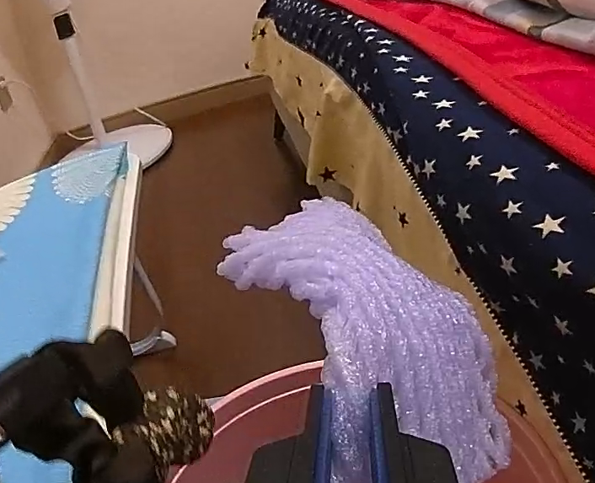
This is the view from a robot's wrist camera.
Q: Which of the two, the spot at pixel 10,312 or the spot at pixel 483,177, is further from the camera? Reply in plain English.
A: The spot at pixel 10,312.
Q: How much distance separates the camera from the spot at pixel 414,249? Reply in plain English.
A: I'd say 38.2 cm.
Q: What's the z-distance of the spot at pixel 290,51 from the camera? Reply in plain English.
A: 76.1 cm or so.
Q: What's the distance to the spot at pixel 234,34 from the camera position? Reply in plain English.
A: Maybe 153.6 cm.
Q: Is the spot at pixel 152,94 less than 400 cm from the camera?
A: Yep
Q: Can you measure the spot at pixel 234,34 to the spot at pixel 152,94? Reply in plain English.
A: Best guess: 31.8 cm.
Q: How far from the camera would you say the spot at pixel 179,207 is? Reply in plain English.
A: It's 119.9 cm away.
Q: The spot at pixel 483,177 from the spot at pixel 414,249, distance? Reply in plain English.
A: About 14.7 cm.
